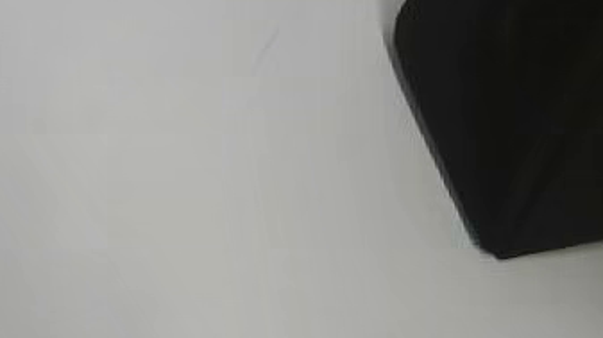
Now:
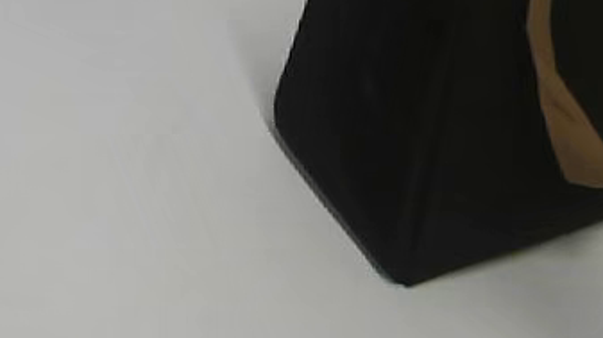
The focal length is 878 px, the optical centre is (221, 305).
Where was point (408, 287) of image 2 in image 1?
[501, 259]
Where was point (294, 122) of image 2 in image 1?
[415, 47]
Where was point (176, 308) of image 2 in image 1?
[252, 248]
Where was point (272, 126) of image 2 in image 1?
[390, 42]
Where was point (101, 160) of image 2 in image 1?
[198, 59]
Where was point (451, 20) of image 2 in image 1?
out of view
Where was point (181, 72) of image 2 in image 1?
out of view
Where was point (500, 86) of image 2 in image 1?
out of view
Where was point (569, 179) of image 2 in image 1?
out of view
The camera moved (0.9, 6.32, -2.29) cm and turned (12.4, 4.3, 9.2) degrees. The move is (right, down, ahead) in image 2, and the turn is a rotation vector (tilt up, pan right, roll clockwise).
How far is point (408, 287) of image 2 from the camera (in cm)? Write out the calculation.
Match in image 1: (501, 259)
Lens distortion: small
Without the rotation = (501, 259) rotated by (-12.4, -4.3, -9.2) degrees = (436, 410)
Parallax in y = 410 − 287 = 123 px
Pixels from centre = 410 − 305 = 105 px
Depth = (focal length × move down − pixels from centre × move ahead) / parallax = (878 × 6.32 − 105 × (-2.29)) / 123 = (5548.96 − (-240.45)) / 123 = 5789.41 / 123 = 47.1 cm
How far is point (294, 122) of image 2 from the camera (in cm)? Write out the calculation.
Match in image 1: (415, 47)
Lens distortion: small
Without the rotation = (415, 47) rotated by (-12.4, -4.3, -9.2) degrees = (314, 224)
Parallax in y = 224 − 122 = 102 px
Pixels from centre = 224 − 305 = -81 px
Depth = (focal length × move down − pixels from centre × move ahead) / parallax = (878 × 6.32 − (-81) × (-2.29)) / 102 = (5548.96 − 185.49) / 102 = 5363.47 / 102 = 52.6 cm
